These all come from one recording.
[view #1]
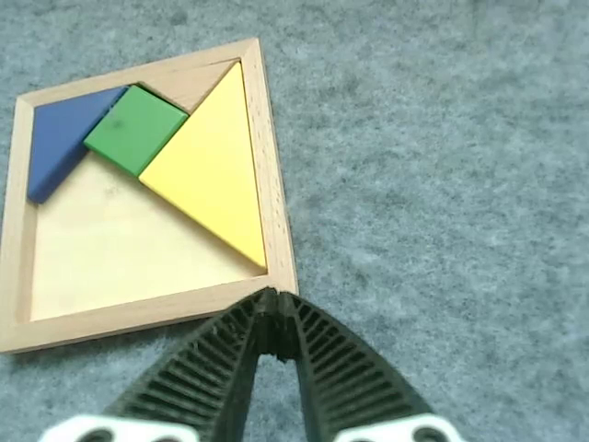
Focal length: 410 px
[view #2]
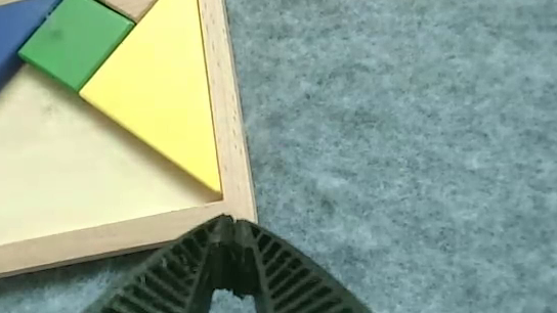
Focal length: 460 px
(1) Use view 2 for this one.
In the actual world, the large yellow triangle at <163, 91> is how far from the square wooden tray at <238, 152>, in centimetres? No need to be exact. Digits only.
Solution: 4
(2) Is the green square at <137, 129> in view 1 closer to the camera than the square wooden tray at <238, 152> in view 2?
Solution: no
